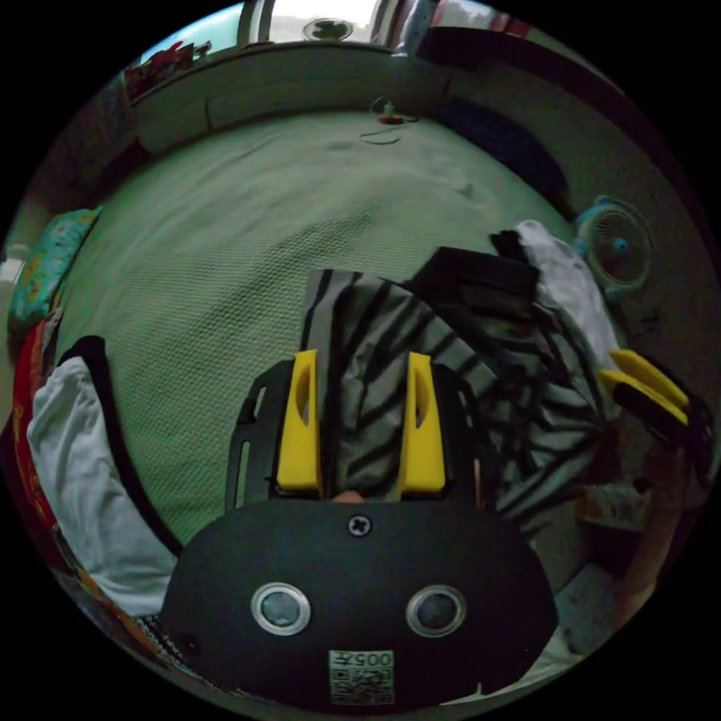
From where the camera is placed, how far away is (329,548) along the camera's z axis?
41 mm

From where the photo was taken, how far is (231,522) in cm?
4.3

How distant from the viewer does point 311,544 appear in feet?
0.135

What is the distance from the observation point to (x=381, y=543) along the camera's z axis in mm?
42

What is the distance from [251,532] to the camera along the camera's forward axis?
4.1 centimetres

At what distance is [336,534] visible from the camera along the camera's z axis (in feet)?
0.143

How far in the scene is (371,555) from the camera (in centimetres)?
4.0

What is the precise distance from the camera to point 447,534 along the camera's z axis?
4.3 cm
